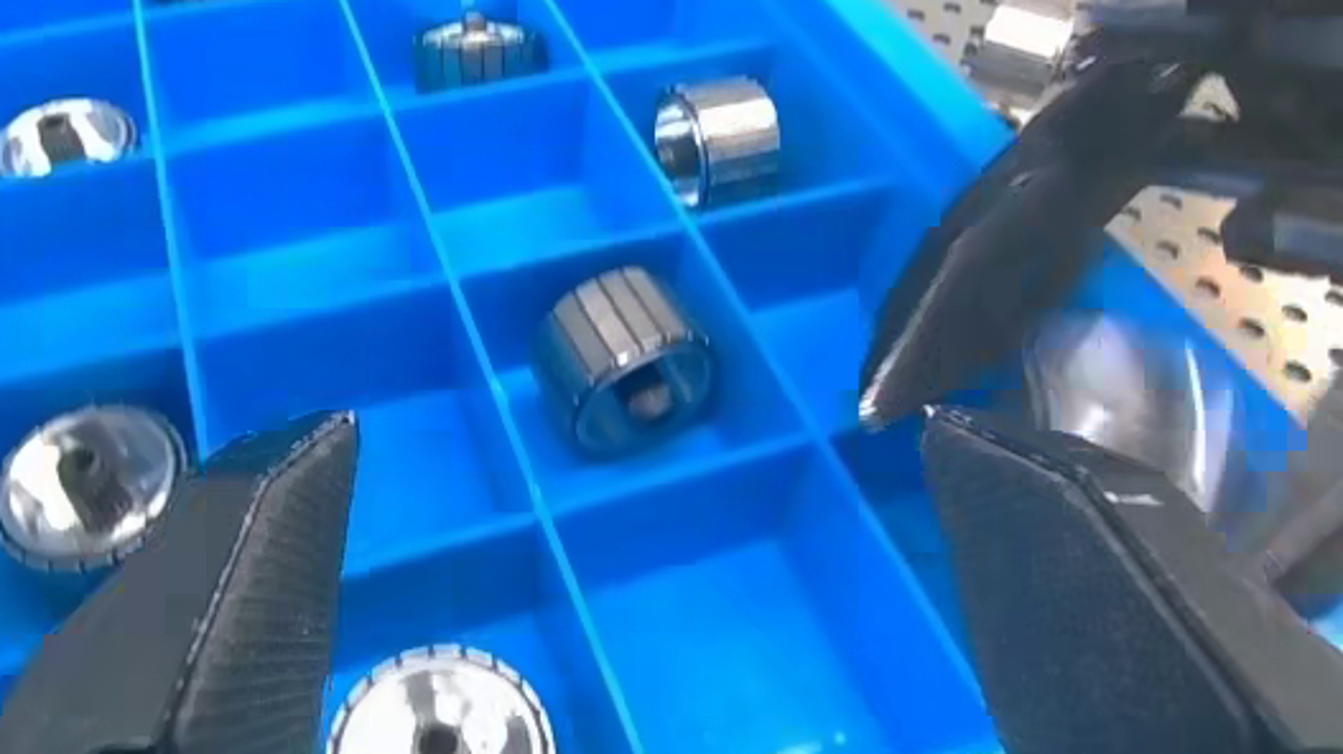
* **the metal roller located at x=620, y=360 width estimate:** 3.3 cm.
